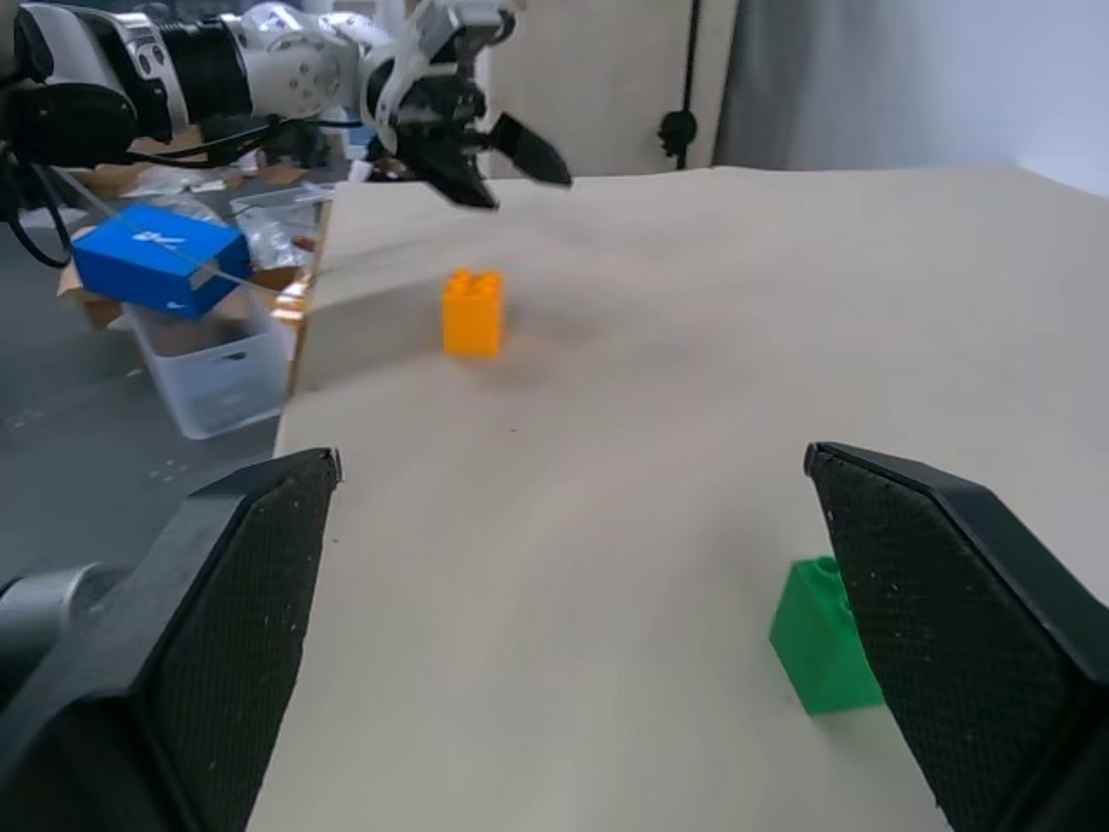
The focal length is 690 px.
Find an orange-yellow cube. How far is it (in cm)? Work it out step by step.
Pixel: (472, 299)
Edges: (473, 274), (473, 356)
Apparent span = 356 - 274 = 82 px
Actual span ~ 4.5 cm
Distance from the camera = focal length * actual span / apparent span = 690 * 4.5 / 82 = 37.9 cm
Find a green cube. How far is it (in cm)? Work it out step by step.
Pixel: (815, 637)
Edges: (792, 567), (841, 709)
Apparent span = sqrt((841 - 792)**2 + (709 - 567)**2) = 150 px
Actual span ~ 4.5 cm
Distance from the camera = focal length * actual span / apparent span = 690 * 4.5 / 150 = 20.7 cm
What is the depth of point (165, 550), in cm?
6.6
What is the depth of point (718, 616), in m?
0.24
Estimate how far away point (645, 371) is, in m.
0.38
